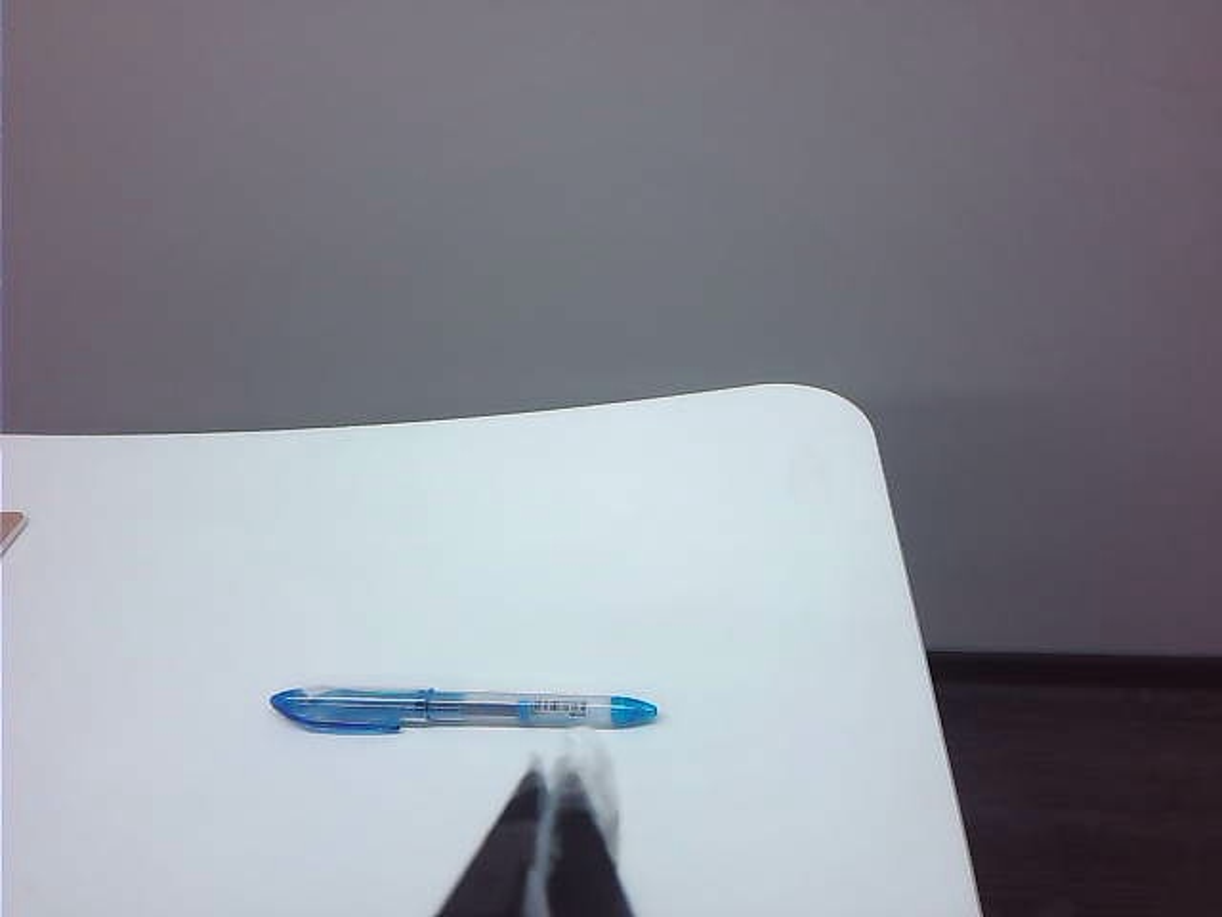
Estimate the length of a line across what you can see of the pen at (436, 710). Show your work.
Actual size ≈ 15.0 cm
Opposite edges: (277, 710), (657, 710)
Apparent size = 657 − 277 = 380 px
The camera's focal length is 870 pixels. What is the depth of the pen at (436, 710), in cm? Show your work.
Depth = focal length × actual size / apparent size = 870 × 15.0 / 380 = 34.3 cm
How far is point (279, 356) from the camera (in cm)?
90.2
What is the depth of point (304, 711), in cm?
34.1
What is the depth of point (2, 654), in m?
0.386
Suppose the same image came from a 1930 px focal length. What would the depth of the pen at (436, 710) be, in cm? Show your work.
Depth = focal length × actual size / apparent size = 1930 × 15.0 / 380 = 76.2 cm
